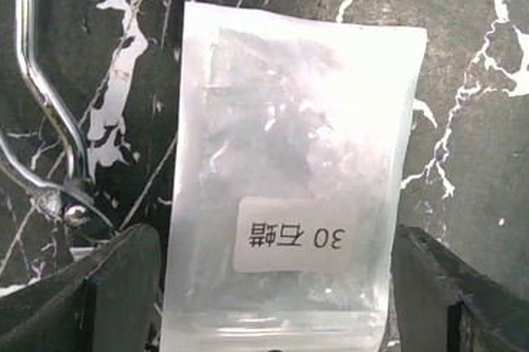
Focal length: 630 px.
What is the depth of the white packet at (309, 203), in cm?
16.1
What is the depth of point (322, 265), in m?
0.16
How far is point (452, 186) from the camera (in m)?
0.17
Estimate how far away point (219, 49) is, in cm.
14.3
